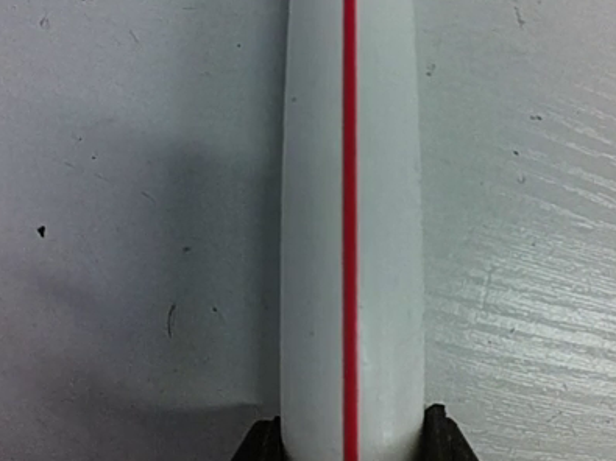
Can you tell how much farther the camera is from pixel (x=122, y=162) than from pixel (x=418, y=424)?

approx. 1.0 inches

What distance is there between pixel (x=418, y=424) and pixel (x=56, y=424)?

approx. 3.2 inches

Is pixel (x=189, y=36) nearer than 9 inches to the camera or not?

yes

Report the depth value at pixel (x=495, y=89).

approx. 4.2 inches

For pixel (x=318, y=334) and pixel (x=109, y=193), which is farther from the camera?

pixel (x=109, y=193)

Can you estimate how far pixel (x=109, y=193) is from pixel (x=318, y=334)?

approx. 2.3 inches

Compute the depth of pixel (x=56, y=424) in camera coordinates.

approx. 4.3 inches

